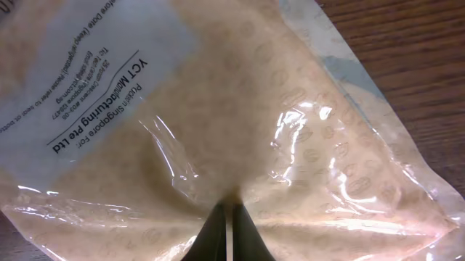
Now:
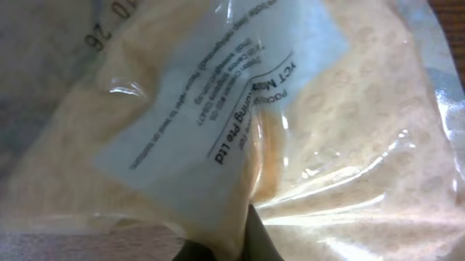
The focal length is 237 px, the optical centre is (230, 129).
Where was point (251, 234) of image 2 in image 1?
on the gripper
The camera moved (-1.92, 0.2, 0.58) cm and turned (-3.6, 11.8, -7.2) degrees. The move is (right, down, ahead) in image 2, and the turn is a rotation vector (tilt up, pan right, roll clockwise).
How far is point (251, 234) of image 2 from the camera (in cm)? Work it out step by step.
Same point in image 1: it moves with the camera, so can't triangulate
Depth by eye ≈ 6.8 cm
